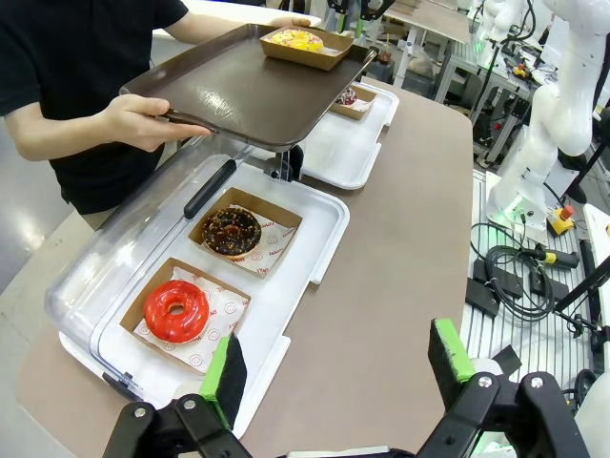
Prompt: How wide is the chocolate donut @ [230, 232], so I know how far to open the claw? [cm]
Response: 9cm.

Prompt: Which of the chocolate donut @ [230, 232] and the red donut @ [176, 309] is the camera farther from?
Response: The chocolate donut.

